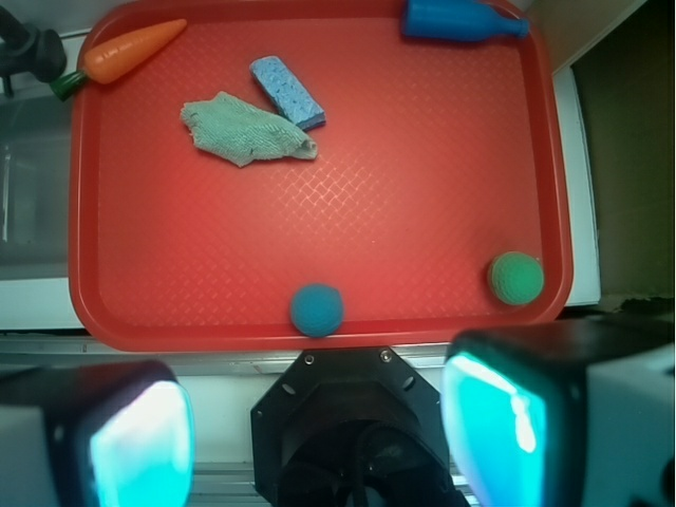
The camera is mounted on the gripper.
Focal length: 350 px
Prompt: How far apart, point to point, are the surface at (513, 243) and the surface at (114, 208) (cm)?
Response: 33 centimeters.

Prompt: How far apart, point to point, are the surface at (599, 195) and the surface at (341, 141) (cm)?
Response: 23 centimeters.

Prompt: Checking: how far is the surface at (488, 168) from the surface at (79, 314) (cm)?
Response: 35 centimeters.

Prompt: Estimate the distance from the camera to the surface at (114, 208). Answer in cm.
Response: 28 centimeters.

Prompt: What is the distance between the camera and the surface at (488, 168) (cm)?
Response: 28 centimeters.

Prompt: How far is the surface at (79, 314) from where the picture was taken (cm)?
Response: 26 centimeters.

